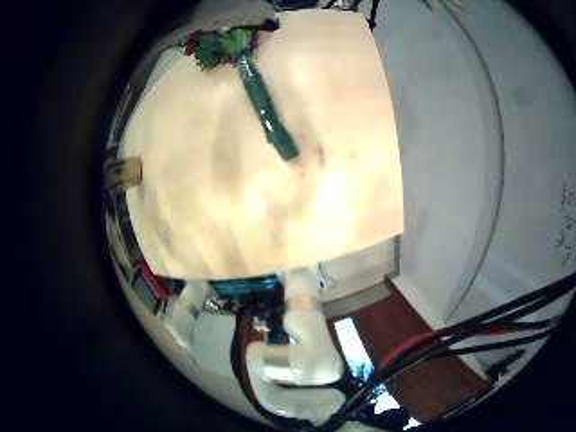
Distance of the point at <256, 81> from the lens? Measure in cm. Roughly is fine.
19
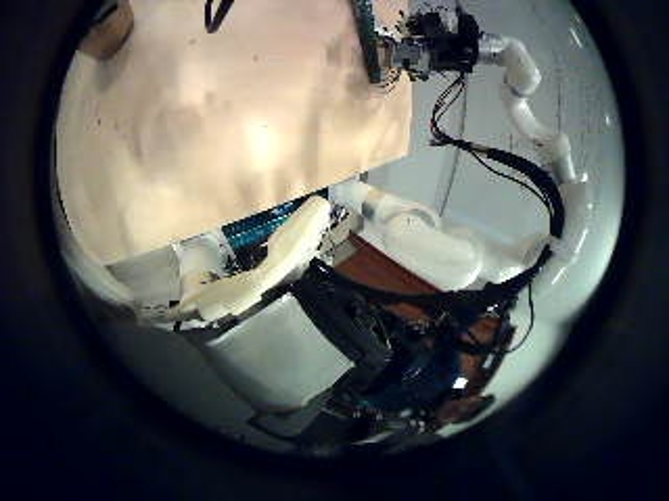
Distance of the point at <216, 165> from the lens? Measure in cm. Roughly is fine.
24
